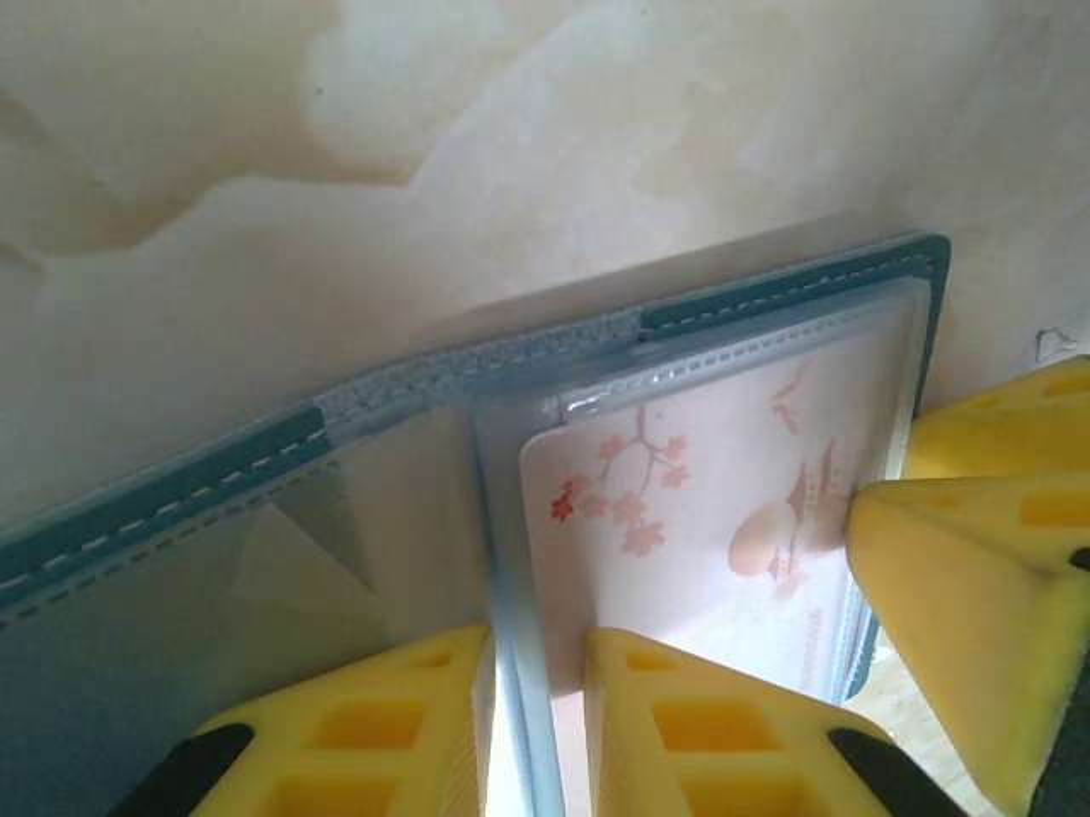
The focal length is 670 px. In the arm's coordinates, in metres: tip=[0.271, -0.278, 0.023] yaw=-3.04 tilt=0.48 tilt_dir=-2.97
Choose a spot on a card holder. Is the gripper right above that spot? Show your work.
Card holder: pixel (346, 528)
Where the gripper would land: (539, 658)
Error right in the image ≈ -0.023 m
Error up in the image ≈ 0.027 m
Image right, in the arm's axes = (cos(yaw), sin(yaw)) = (cos(-3.04), sin(-3.04)) = (-0.995, -0.101)
Image up, in the arm's axes = (-sin(yaw), cos(yaw)) = (0.101, -0.995)
Move = error right · image right + error up · image up = -0.023 · (-0.995, -0.101) + 0.027 · (0.101, -0.995) = (0.026, -0.025) m
New position = tip + move = (0.271, -0.278) + (0.026, -0.025) = (0.297, -0.303) m
Distance to move = √(0.026² + (-0.025)²) = 0.036 m
Lined up (within 0.02 m)? 0.036 ≥ 0.02, so no
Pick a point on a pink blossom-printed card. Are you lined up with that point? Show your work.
Pink blossom-printed card: pixel (687, 511)
Where the gripper would land: (539, 658)
Error right in the image ≈ 0.020 m
Error up in the image ≈ 0.021 m
Image right, in the arm's axes = (cos(yaw), sin(yaw)) = (cos(-3.04), sin(-3.04)) = (-0.995, -0.101)
Image up, in the arm's axes = (-sin(yaw), cos(yaw)) = (0.101, -0.995)
Move = error right · image right + error up · image up = 0.020 · (-0.995, -0.101) + 0.021 · (0.101, -0.995) = (-0.018, -0.023) m
New position = tip + move = (0.271, -0.278) + (-0.018, -0.023) = (0.253, -0.301) m
Distance to move = √((-0.018)² + (-0.023)²) = 0.029 m
Lined up (within 0.02 m)? 0.029 ≥ 0.02, so no
